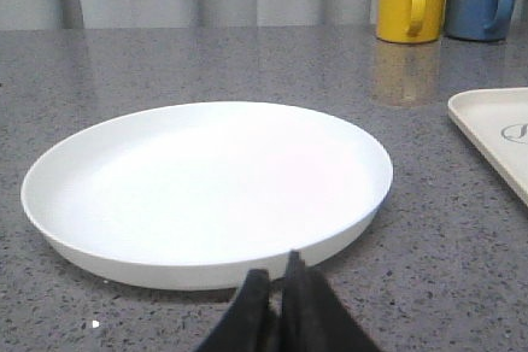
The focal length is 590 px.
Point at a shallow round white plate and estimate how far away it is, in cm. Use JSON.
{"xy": [187, 195], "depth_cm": 31.5}
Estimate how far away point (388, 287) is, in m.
0.242
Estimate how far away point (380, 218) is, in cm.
29.3
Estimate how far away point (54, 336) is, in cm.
21.7
